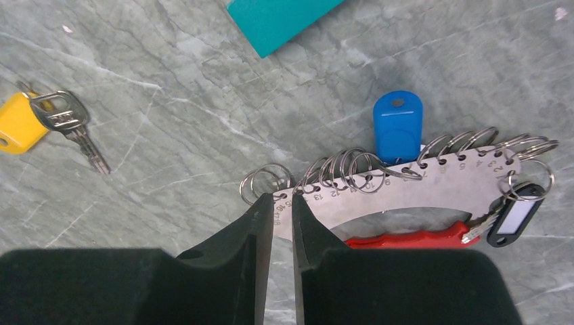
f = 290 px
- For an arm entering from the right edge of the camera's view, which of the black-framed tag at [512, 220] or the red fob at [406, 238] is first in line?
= the black-framed tag
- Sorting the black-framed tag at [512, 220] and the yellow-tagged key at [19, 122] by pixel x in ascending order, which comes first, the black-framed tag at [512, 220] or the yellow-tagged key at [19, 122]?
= the yellow-tagged key
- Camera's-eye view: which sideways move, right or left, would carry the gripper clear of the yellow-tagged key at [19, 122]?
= right
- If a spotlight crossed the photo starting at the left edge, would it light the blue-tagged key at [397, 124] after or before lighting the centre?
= after
